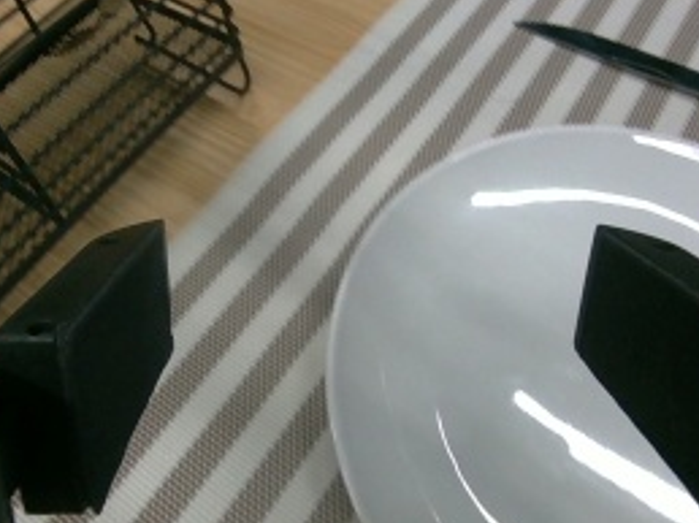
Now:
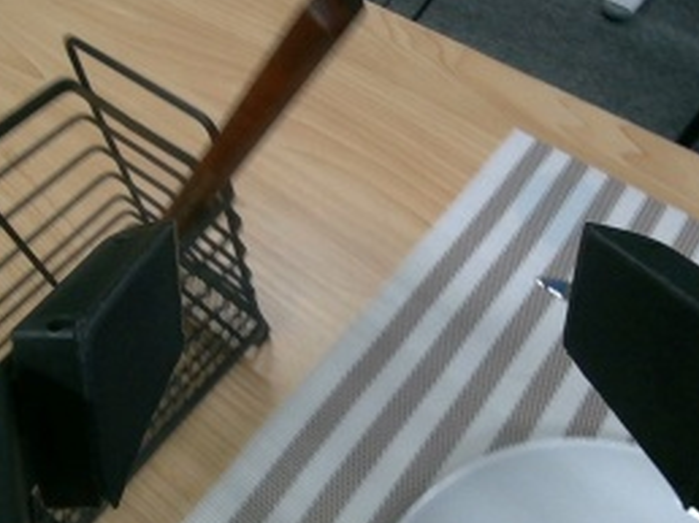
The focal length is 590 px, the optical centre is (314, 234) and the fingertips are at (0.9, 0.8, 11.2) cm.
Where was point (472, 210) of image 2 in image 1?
out of view
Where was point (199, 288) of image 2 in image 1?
[166, 30]
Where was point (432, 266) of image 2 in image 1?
[409, 21]
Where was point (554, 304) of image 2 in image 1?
[533, 43]
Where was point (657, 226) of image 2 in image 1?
out of view
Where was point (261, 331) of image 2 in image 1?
[241, 76]
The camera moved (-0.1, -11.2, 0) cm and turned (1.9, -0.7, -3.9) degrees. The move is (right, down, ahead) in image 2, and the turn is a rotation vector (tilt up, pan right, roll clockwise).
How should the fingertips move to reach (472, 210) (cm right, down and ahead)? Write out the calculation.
Match in image 1: out of view, so can't triangulate
Depth by eye ≈ 32.2 cm
Right of the camera = (x - centre x) × depth / focal length = (472 - 314) × 32.2 / 590 = 8.6 cm
Down from the camera = (y - centre y) × depth / focal length = (210 - 234) × 32.2 / 590 = -1.3 cm
From the fingertips = (right, down, depth) - fingertips = (8.6, -1.3, 32.2) - (0.9, 0.8, 11.2) = (7.7, -2.1, 21.0) cm
Between the fingers? no
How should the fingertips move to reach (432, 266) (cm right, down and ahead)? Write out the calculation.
Match in image 1: (409, 21)
Lens distortion: small
With the camera's turn undone = (409, 21) rotated by (-1.9, 0.7, 3.9) degrees = (429, 50)
Disparity in y = 50 - 266 = -216 px
Pixels from centre = 50 - 234 = -184 px
Depth = (focal length × move down - pixels from centre × move ahead) / disparity = (590 × (-11.2) - (-184) × 0) / (-216) = (-6608 - 0) / (-216) = -6608 / (-216) = 30.6 cm
Right of the camera = (x - centre x) × depth / focal length = (432 - 314) × 30.6 / 590 = 6.1 cm
Down from the camera = (y - centre y) × depth / focal length = (266 - 234) × 30.6 / 590 = 1.7 cm
From the fingertips = (right, down, depth) - fingertips = (6.1, 1.7, 30.6) - (0.9, 0.8, 11.2) = (5.2, 0.9, 19.4) cm
Between the fingers? no
